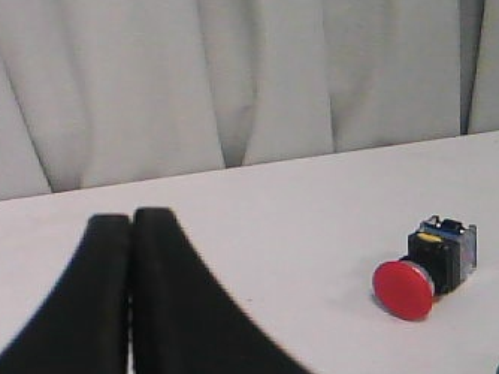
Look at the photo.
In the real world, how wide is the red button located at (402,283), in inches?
That'd be about 1.5 in.
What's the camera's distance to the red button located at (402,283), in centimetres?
That's 47.4 cm.
